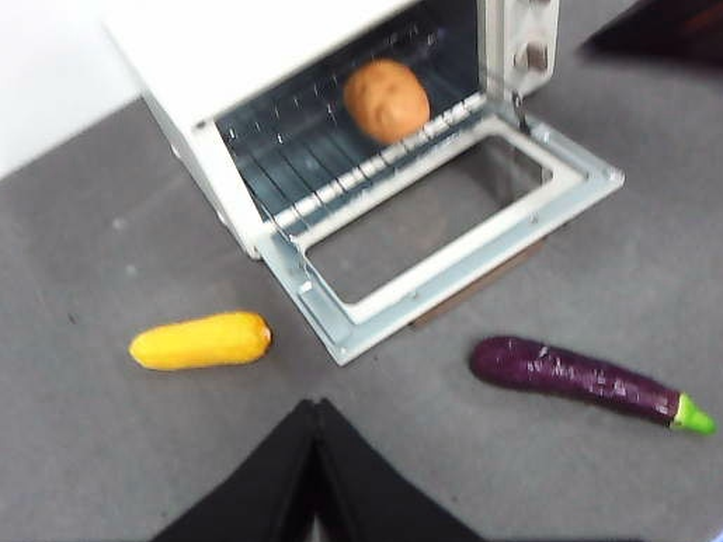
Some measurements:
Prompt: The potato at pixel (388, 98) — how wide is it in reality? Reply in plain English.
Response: The estimated width of the potato at pixel (388, 98) is 3 in.

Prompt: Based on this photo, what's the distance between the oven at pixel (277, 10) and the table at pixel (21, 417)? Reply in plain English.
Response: From the oven at pixel (277, 10) to the table at pixel (21, 417) it is 17 in.

